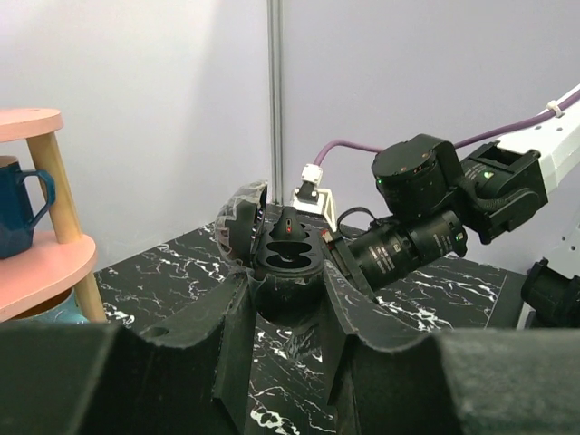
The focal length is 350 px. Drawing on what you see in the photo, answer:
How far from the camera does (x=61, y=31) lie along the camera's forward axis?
0.598 m

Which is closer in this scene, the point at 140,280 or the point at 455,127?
the point at 140,280

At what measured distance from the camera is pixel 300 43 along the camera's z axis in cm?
94.8

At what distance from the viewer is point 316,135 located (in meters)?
1.010

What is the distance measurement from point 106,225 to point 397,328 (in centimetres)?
79.5

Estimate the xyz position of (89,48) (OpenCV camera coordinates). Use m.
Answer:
(-0.369, -0.315, 0.638)

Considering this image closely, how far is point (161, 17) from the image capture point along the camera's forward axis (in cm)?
72.8

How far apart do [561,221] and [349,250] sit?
2.108ft

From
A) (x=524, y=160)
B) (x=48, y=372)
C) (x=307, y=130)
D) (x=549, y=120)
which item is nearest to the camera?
(x=48, y=372)

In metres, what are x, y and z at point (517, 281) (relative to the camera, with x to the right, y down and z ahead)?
(0.462, 0.123, 0.712)

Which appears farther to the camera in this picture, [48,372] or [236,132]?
[236,132]

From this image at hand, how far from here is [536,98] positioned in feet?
2.214

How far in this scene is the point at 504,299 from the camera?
2.160 ft

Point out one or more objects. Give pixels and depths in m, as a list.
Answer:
- small black rounded charging case [287, 263]: 0.120 m

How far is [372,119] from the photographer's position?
0.891m

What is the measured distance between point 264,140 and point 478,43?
1.980 feet

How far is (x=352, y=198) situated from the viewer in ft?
3.299

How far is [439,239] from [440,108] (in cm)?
56.8
